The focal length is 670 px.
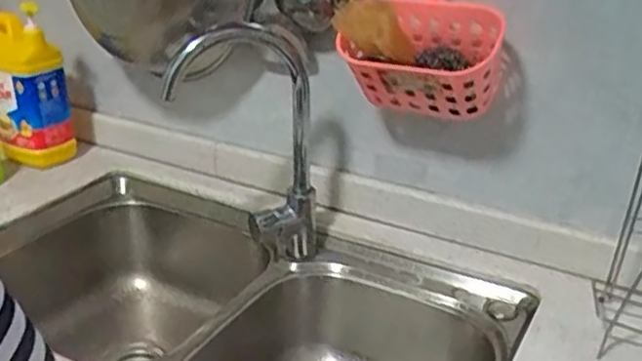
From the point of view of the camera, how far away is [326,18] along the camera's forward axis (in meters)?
0.921

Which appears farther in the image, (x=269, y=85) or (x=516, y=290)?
(x=269, y=85)

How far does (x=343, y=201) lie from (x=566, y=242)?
33.2 cm

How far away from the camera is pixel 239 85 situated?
1102 millimetres

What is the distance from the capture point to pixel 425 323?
94.0cm

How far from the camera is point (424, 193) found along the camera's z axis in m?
0.986

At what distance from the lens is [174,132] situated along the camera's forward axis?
1193 mm

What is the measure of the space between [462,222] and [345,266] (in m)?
0.179

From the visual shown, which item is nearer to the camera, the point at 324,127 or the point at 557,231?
the point at 557,231

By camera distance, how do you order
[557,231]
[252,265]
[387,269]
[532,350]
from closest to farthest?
1. [532,350]
2. [557,231]
3. [387,269]
4. [252,265]

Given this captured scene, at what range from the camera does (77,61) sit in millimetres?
1246

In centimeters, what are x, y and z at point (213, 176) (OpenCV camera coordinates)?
(-18.4, -0.8, 115.1)

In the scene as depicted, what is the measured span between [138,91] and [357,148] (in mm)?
446

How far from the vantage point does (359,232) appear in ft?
3.366

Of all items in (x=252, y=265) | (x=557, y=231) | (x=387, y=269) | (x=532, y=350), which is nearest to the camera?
(x=532, y=350)

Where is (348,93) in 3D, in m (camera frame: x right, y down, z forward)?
(0.040, -0.126, 0.973)

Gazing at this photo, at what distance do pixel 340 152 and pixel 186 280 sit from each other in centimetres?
38.6

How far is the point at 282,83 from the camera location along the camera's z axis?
3.365ft

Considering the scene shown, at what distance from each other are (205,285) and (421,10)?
60.2 cm

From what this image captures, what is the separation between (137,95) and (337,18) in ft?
1.585

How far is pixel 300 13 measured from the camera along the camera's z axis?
0.975 metres

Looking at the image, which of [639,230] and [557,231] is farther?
[557,231]

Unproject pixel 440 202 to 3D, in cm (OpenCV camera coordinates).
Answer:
(17.3, 3.2, 97.4)
